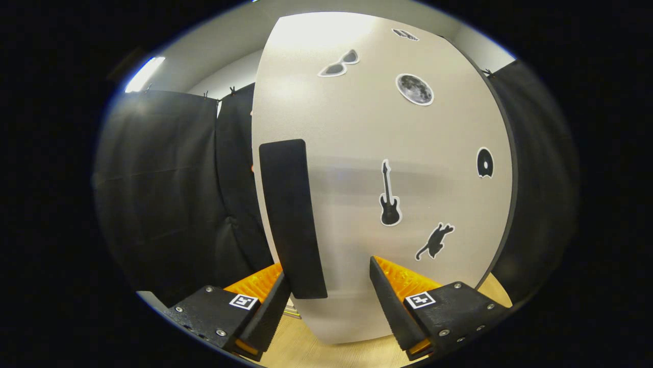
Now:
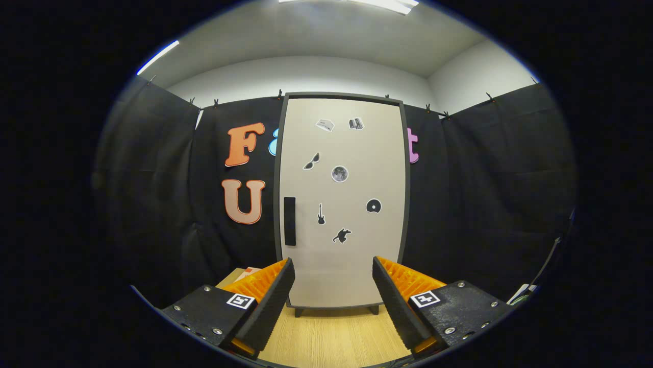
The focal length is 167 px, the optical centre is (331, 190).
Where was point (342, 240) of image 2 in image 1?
[433, 249]
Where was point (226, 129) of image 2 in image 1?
[247, 111]
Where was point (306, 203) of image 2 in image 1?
[343, 164]
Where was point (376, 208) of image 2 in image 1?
[489, 168]
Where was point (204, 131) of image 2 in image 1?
[226, 118]
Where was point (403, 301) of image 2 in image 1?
on the gripper
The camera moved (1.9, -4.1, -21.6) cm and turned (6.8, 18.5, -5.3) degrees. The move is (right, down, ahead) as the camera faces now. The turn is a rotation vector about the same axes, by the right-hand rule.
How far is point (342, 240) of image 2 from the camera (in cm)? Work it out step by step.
Match in image 1: (433, 249)
Lens distortion: too large to triangulate
Depth ≈ 36.8 cm
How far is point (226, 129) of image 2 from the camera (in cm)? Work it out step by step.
Match in image 1: (247, 111)
Lens distortion: too large to triangulate
Depth ≈ 87.7 cm
